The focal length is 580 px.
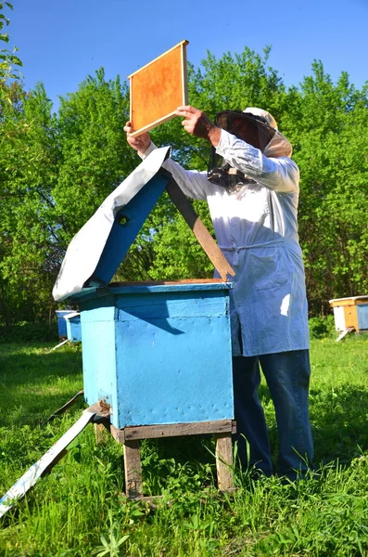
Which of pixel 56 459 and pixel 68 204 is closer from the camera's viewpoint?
pixel 56 459

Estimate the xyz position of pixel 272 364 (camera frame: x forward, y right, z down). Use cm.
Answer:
(290, 44, 43)

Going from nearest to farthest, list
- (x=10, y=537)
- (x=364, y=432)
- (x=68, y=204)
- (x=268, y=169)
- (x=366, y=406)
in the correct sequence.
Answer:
(x=10, y=537) < (x=268, y=169) < (x=364, y=432) < (x=366, y=406) < (x=68, y=204)

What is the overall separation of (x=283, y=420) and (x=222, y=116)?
5.16ft

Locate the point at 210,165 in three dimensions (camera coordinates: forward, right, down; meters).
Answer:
(3.16, 0.15, -0.61)

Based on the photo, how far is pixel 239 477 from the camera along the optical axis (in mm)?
2721

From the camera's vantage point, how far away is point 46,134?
2216cm

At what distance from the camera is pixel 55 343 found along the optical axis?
18188 mm

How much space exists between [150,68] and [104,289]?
1118mm

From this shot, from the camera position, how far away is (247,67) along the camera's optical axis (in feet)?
66.7

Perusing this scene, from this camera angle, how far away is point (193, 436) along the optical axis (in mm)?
3344

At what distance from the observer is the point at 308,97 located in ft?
71.6

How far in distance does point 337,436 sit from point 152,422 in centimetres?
189

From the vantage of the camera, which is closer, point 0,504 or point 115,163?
point 0,504

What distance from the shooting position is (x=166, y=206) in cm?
1989

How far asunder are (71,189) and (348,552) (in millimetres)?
19054

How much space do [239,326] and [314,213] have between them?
1584cm

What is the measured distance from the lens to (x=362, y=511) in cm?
240

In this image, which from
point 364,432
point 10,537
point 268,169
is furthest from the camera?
point 364,432

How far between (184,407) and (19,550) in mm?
859

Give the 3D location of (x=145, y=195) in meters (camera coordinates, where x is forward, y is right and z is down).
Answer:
(2.69, -0.18, -0.38)

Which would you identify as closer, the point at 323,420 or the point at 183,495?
the point at 183,495

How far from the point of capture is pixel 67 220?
70.6 ft
